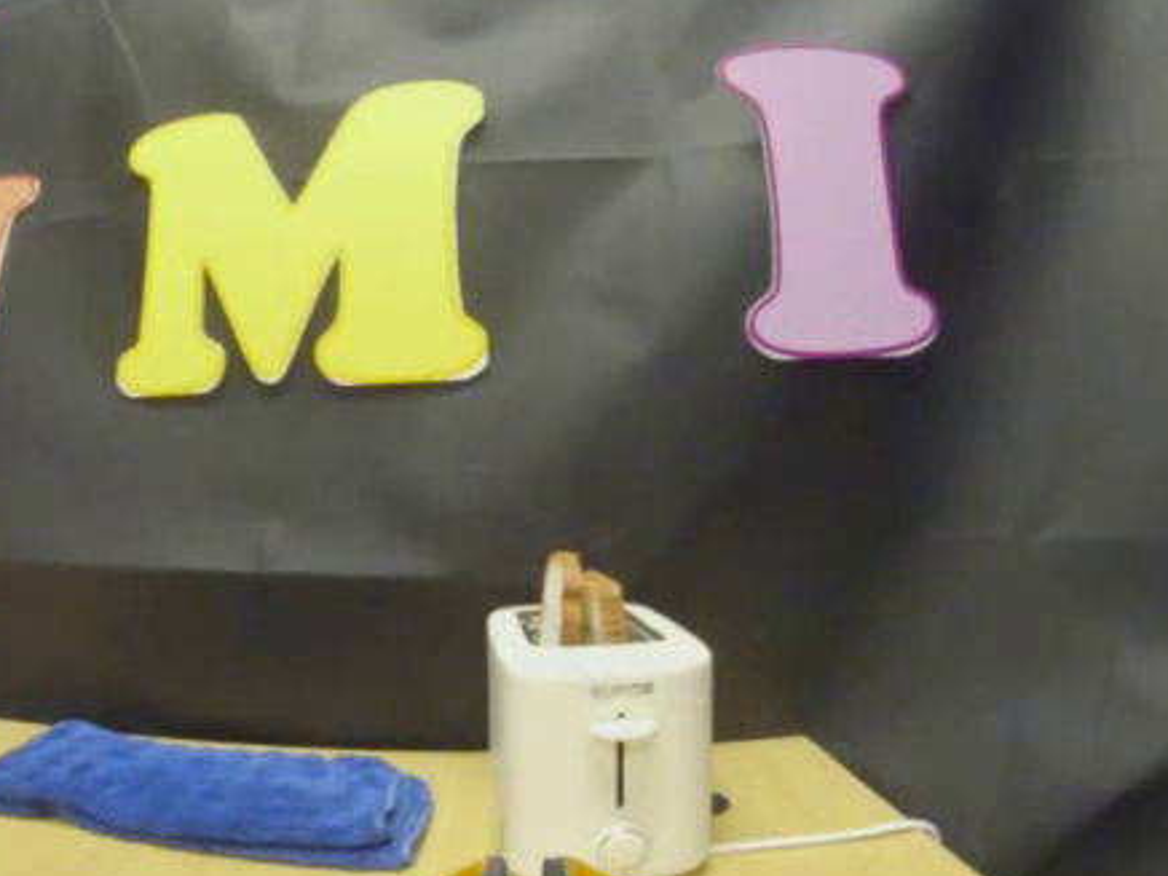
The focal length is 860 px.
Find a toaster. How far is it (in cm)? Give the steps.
Location: (598, 738)
Opposite edges: (491, 742), (708, 742)
Size in pixels = 708 − 491 = 217 px
True size ≈ 12.3 cm
Depth = focal length × true size / size in pixels = 860 × 12.3 / 217 = 48.7 cm
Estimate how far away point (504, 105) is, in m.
0.704
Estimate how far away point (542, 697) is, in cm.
45.8
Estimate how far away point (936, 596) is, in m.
0.631
